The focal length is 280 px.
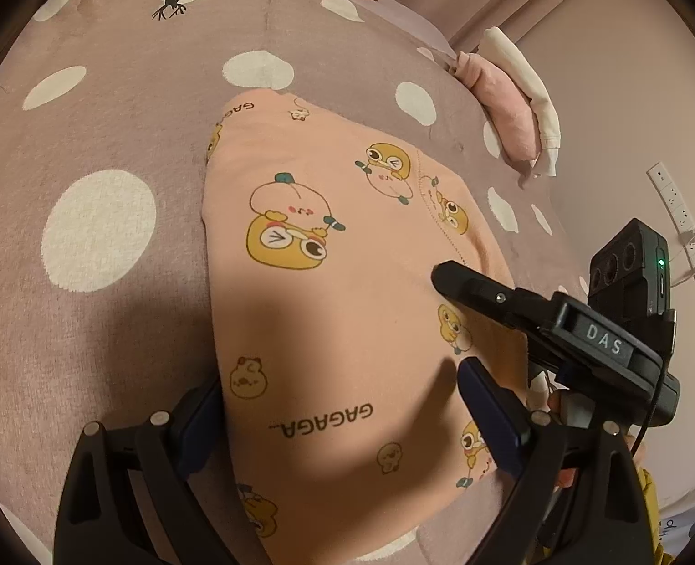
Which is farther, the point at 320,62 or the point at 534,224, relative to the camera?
the point at 534,224

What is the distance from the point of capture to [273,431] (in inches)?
3.18

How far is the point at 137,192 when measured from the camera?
0.352ft

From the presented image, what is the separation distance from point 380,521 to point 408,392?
0.190 ft

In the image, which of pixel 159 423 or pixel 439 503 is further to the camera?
pixel 439 503

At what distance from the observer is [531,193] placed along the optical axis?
1.508 ft

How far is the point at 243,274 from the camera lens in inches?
3.82

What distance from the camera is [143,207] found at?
10.7 centimetres

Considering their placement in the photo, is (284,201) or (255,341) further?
(284,201)

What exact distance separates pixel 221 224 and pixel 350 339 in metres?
0.07

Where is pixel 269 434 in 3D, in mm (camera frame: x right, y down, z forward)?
(-26, 50, 80)

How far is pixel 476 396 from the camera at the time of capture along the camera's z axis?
92mm

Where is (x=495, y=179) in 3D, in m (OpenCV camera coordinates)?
(0.214, -0.150, 0.347)

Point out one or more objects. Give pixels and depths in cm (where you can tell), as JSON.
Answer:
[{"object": "wall power strip", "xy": [677, 213]}, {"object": "mauve polka-dot bedspread", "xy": [99, 305]}, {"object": "folded peach garment", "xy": [336, 305], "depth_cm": 10.4}]

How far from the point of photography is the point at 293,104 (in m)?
0.14

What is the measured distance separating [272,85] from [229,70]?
0.04 meters

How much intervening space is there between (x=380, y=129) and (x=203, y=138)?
16.6 centimetres

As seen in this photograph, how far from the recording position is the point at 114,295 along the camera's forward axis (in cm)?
8.6
